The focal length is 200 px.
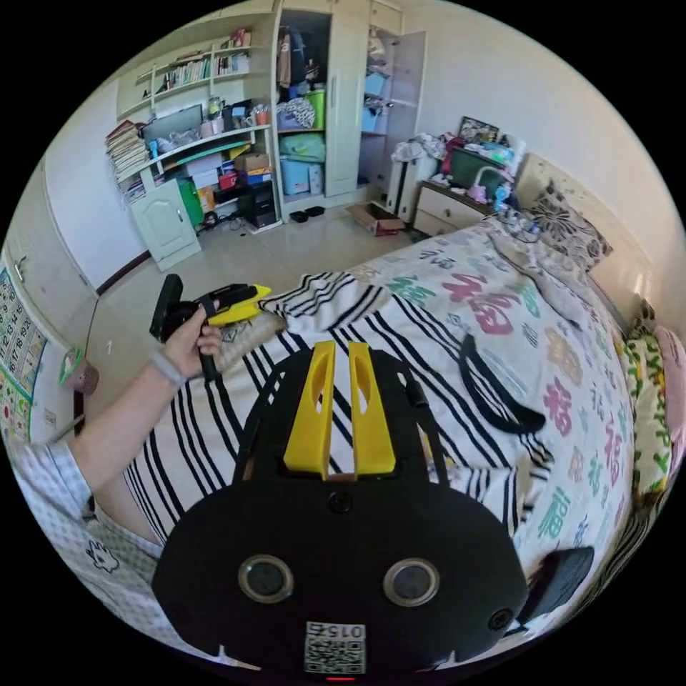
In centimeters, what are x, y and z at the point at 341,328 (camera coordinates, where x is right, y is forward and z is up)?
(-0.2, 34.3, 3.2)

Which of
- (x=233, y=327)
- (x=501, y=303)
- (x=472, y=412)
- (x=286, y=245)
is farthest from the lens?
(x=286, y=245)

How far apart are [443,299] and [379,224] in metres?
1.210

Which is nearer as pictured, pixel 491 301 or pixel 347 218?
pixel 491 301

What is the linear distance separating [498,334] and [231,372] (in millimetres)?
512

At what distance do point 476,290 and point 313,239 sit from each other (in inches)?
50.89

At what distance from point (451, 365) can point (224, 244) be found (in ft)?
5.897

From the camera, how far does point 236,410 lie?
254 millimetres

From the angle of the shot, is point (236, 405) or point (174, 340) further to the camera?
point (236, 405)

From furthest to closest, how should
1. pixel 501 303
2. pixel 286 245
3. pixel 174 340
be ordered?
1. pixel 286 245
2. pixel 501 303
3. pixel 174 340

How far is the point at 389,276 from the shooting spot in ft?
1.435

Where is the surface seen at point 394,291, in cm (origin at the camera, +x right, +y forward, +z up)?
(11.1, 40.7, 11.7)

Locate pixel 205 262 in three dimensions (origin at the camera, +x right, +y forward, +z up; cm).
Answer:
(-103.1, 123.2, 63.2)

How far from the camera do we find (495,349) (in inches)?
12.99

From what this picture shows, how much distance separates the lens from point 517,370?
30.6 centimetres

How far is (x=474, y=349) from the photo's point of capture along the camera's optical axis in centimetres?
32.5

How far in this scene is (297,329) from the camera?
1.080ft

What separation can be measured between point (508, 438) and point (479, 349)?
170mm

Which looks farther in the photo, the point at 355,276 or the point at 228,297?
the point at 355,276

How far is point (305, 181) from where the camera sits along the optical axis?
4.828 feet

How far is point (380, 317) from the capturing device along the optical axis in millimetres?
356

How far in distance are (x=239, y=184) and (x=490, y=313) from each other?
6.381ft

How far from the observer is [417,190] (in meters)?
1.162
